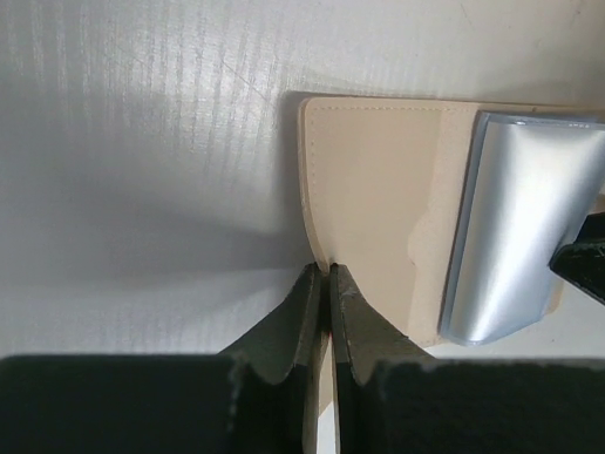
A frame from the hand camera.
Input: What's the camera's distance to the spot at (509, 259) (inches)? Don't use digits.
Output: seven inches
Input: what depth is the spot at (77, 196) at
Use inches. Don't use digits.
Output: five inches
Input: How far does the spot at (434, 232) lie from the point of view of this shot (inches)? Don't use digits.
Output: seven inches
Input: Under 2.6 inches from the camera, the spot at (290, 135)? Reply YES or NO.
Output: NO
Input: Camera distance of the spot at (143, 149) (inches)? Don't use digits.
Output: five inches
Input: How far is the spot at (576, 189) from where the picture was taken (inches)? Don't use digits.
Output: seven inches
